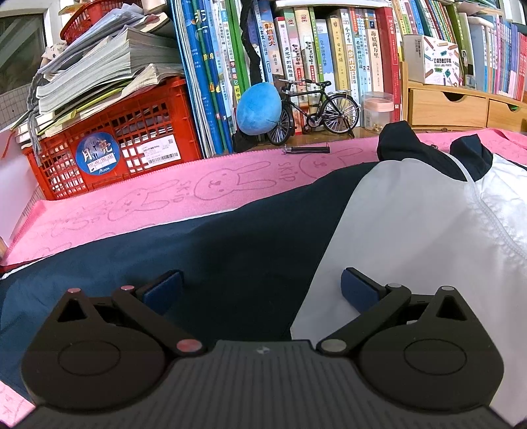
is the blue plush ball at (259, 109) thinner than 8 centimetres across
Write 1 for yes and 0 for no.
1

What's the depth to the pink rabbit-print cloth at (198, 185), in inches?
11.5

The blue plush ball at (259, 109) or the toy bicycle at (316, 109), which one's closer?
blue plush ball

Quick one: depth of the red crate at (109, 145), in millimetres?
331

